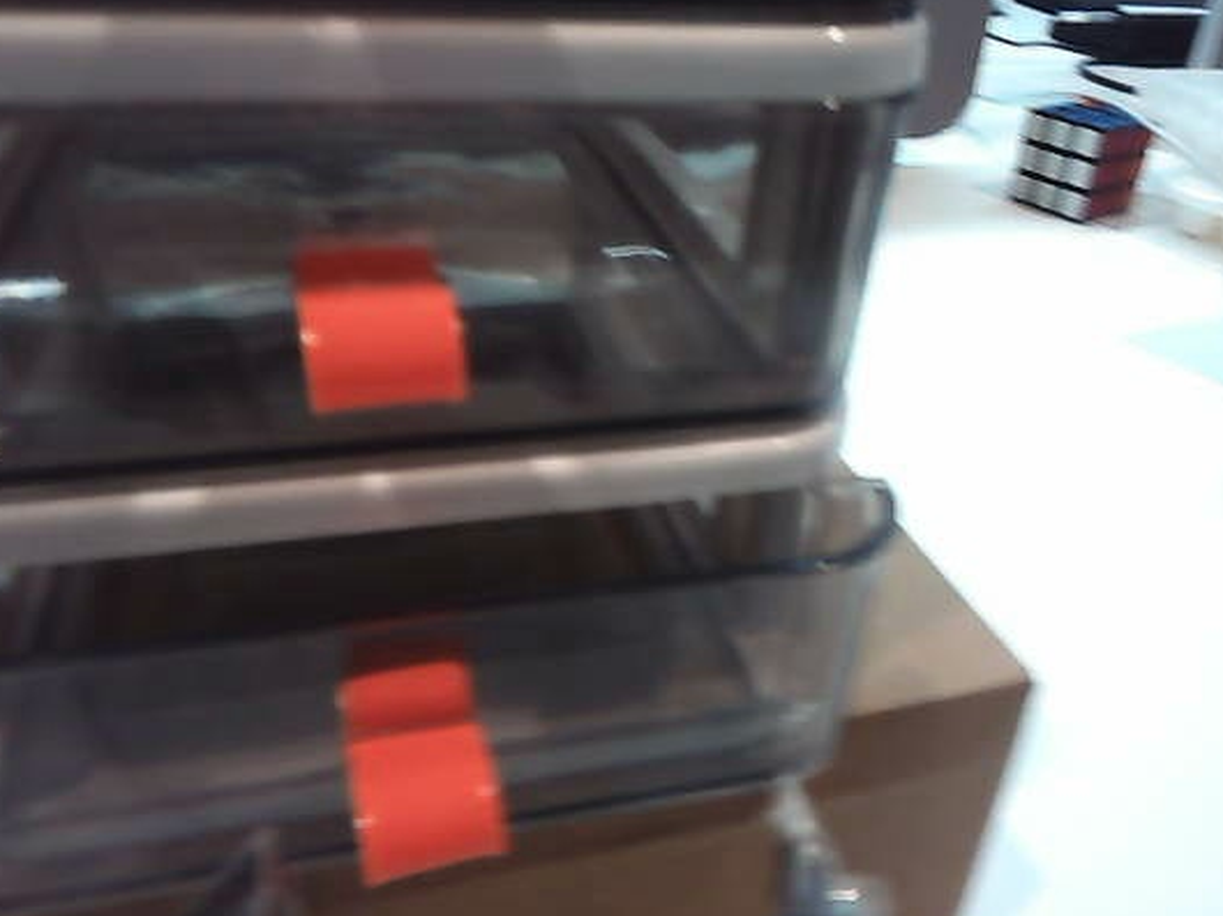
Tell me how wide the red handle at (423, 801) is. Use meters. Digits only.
0.018

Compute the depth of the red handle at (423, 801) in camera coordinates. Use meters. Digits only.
0.130

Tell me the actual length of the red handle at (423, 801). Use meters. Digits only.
0.027

